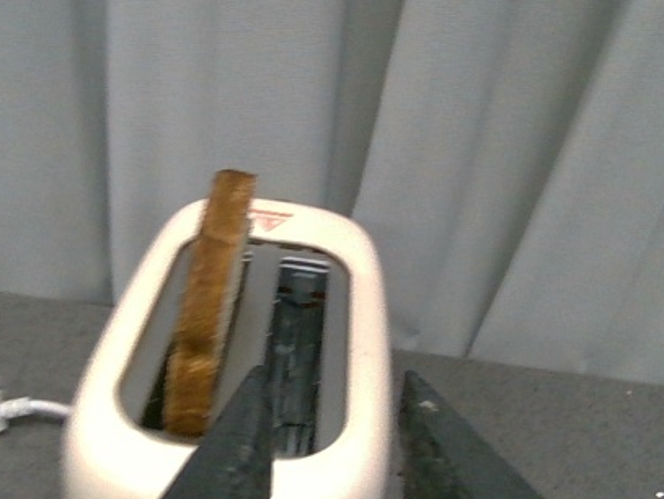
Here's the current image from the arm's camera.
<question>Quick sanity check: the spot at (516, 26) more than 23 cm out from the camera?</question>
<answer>Yes.</answer>
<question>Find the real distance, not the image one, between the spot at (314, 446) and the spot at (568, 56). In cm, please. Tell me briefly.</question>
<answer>About 32.2 cm.</answer>
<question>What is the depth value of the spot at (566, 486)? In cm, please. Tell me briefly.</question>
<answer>Roughly 45.0 cm.</answer>
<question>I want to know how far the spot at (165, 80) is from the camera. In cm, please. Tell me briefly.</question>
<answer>Looks like 44.7 cm.</answer>
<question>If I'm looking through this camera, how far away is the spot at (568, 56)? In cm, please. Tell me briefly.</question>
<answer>About 43.6 cm.</answer>
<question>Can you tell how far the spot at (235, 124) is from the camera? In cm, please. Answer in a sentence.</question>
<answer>I'd estimate 45.5 cm.</answer>
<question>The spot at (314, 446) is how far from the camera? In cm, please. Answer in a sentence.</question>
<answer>I'd say 23.2 cm.</answer>
